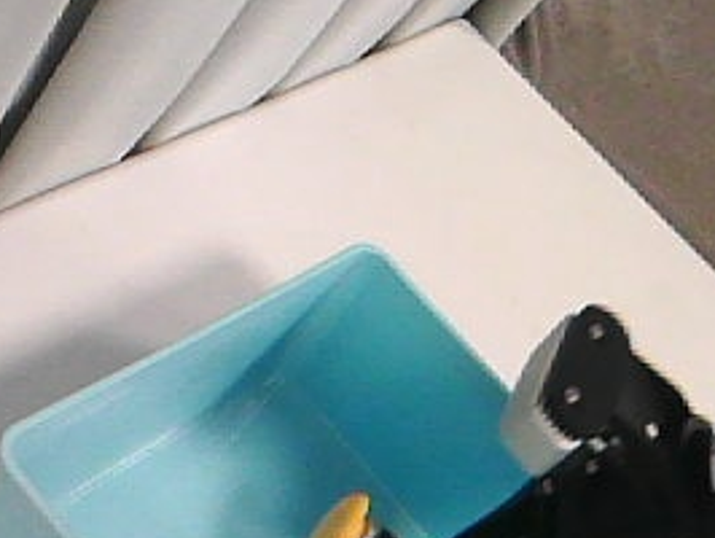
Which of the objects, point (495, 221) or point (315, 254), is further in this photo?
point (495, 221)

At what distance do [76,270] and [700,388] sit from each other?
44.2 centimetres

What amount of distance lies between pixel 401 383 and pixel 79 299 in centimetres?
16.6

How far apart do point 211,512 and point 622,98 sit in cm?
61.9

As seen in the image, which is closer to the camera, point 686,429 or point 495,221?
point 686,429

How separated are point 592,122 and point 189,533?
22.50 inches

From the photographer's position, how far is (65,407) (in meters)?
0.50

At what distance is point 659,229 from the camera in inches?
38.91

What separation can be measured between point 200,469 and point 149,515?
0.126ft

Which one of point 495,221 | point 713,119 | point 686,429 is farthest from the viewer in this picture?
point 713,119

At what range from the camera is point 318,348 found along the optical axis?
2.229ft

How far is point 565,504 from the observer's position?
0.50 m

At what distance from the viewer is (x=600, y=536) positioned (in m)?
0.48

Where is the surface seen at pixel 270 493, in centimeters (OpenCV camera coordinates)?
(-4.3, 11.0, 64.7)

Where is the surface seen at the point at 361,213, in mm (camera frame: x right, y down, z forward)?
(3, -34, 820)

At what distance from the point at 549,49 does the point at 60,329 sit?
0.57 meters

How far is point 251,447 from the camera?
658 mm

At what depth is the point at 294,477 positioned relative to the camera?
0.66 meters

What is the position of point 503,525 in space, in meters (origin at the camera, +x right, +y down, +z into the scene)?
(0.060, 0.105, 0.531)

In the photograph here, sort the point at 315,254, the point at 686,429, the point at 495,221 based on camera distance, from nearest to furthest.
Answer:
the point at 686,429 → the point at 315,254 → the point at 495,221

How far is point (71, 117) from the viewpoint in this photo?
639mm

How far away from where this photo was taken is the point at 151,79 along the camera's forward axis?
2.129 feet

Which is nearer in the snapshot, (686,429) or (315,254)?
(686,429)
